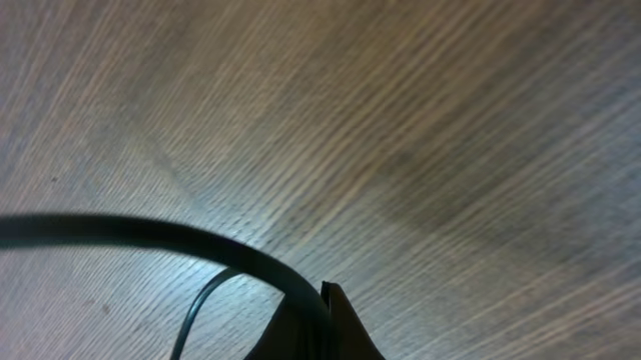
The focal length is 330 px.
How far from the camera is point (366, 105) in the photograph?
0.404 feet

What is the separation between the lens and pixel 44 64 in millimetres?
166

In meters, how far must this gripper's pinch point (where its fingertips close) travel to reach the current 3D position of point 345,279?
0.044

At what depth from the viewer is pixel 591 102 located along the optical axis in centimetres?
10.2

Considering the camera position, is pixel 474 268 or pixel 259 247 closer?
pixel 474 268

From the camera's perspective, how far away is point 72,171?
17.3 centimetres

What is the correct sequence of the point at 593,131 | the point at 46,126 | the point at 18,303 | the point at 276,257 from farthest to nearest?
the point at 18,303
the point at 46,126
the point at 276,257
the point at 593,131

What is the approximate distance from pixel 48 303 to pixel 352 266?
0.193 meters

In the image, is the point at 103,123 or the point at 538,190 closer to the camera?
the point at 538,190

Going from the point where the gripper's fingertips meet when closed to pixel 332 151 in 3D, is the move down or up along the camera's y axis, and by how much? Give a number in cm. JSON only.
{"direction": "up", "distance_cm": 4.6}

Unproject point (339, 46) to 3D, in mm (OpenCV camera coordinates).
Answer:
(8, -50, 122)

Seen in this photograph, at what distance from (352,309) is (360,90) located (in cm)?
8.0

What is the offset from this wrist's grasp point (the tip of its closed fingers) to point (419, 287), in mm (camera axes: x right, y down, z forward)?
(40, 8, 33)

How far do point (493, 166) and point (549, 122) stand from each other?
0.022 meters

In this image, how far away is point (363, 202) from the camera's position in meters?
0.129

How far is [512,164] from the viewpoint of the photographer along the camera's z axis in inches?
4.39

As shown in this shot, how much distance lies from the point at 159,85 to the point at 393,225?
121mm

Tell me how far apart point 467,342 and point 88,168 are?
0.196m

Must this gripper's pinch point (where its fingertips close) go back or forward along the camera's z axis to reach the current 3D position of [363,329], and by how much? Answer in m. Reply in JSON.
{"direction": "back", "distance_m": 0.028}

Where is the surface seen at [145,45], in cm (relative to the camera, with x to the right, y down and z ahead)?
(-7.8, -6.1, 14.7)

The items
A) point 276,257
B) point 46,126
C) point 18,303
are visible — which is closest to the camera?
point 276,257

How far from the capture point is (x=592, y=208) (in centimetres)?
10.7

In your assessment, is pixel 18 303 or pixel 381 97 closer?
pixel 381 97

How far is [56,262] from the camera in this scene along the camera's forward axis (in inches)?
7.41

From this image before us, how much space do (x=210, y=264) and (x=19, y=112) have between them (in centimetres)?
13.9

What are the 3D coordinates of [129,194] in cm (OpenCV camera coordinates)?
(-9.5, 0.8, 16.4)

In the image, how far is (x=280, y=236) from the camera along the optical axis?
0.142m
